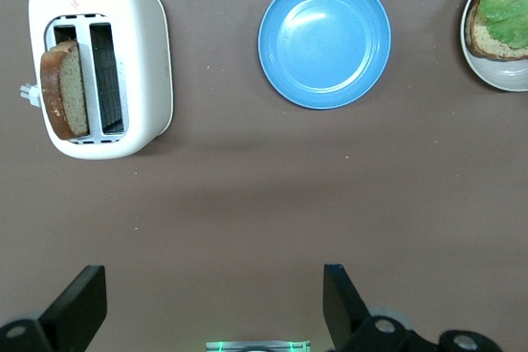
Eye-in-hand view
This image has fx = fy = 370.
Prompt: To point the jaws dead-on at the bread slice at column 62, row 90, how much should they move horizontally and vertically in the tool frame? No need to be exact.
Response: Left 175 mm and up 87 mm

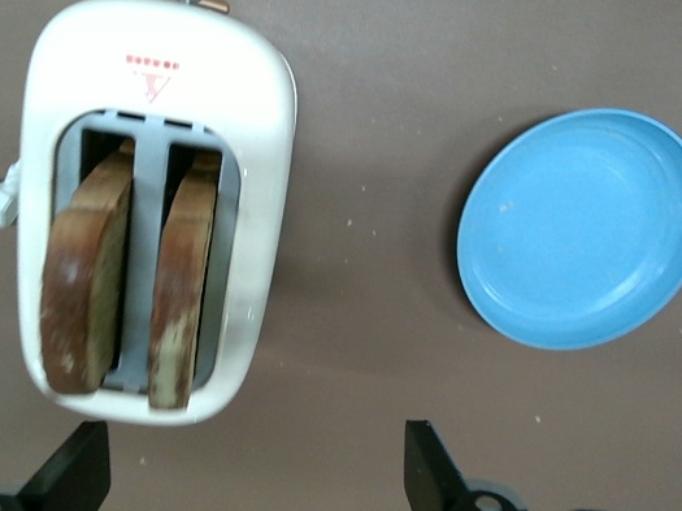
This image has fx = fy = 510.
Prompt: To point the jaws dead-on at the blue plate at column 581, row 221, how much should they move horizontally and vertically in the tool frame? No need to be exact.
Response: Right 246 mm and up 57 mm

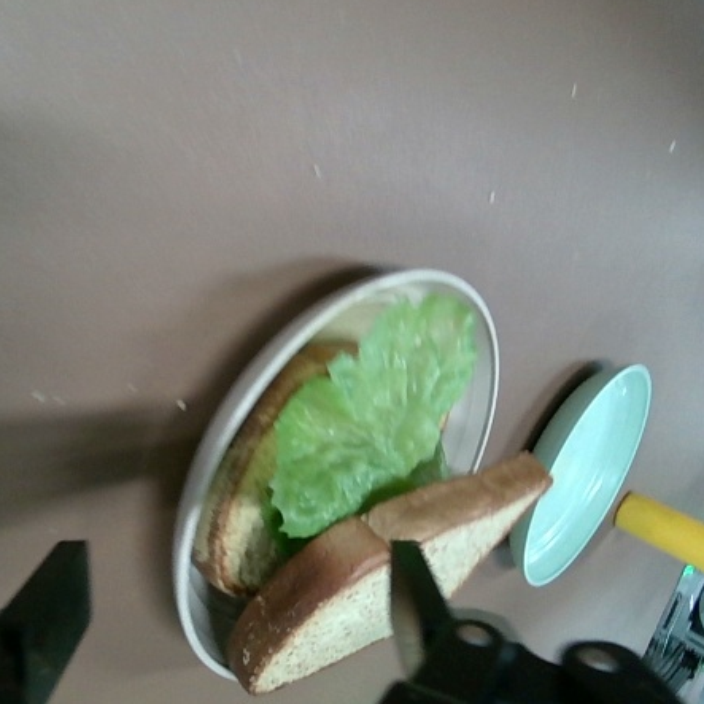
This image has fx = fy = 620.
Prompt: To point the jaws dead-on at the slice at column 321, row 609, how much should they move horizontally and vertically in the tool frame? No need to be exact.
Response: Right 26 mm and down 43 mm

